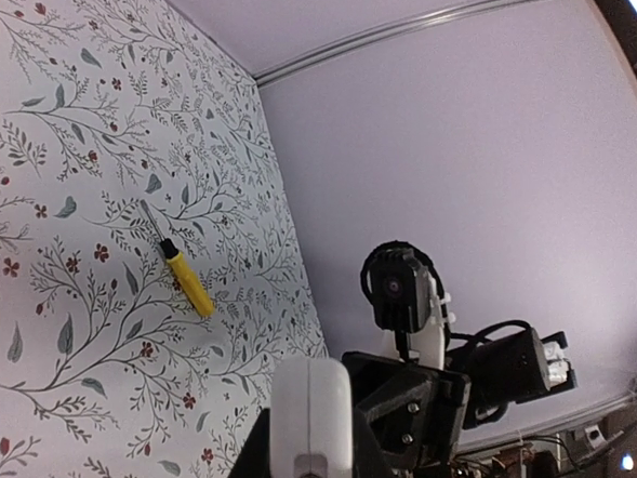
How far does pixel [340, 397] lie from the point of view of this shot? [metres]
~0.068 m

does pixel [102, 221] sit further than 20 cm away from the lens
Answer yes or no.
Yes

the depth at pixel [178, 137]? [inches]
~17.8 in

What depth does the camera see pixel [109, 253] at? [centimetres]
~29.1 cm

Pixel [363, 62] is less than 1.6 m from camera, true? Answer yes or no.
Yes

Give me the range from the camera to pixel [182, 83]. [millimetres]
~492 mm

